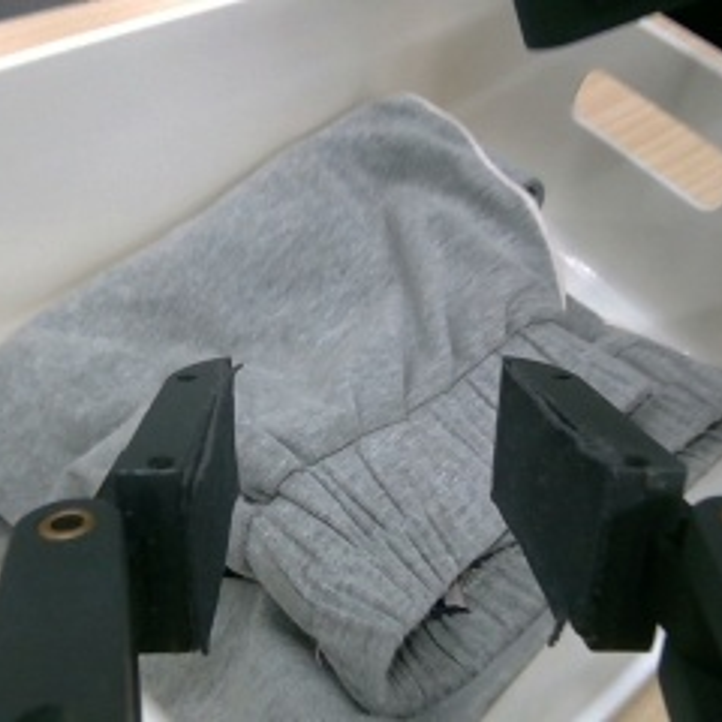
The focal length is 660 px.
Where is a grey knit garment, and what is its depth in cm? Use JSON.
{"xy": [356, 278], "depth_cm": 23.2}
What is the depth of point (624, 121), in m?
0.357
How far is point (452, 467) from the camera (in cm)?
17.9
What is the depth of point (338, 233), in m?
0.236
